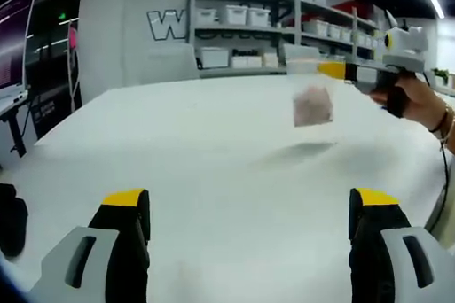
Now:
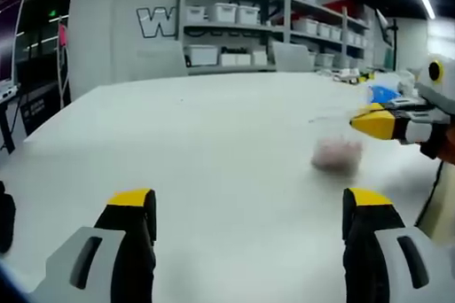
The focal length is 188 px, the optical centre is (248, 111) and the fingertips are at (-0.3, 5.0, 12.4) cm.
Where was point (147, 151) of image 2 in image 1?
[157, 155]
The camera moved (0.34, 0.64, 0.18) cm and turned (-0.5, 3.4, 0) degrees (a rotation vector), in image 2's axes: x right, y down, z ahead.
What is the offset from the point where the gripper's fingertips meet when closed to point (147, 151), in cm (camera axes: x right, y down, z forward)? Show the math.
Same point in image 1: (157, 155)
Lens distortion: too large to triangulate
Estimated depth ≈ 28.0 cm
Right of the camera ≈ -17.1 cm
Down from the camera ≈ 6.7 cm
Offset = (right, down, depth) − fingertips = (-17.1, 6.7, 28.0) − (-0.3, 5.0, 12.4) = (-16.8, 1.7, 15.6) cm
Between the fingers? no
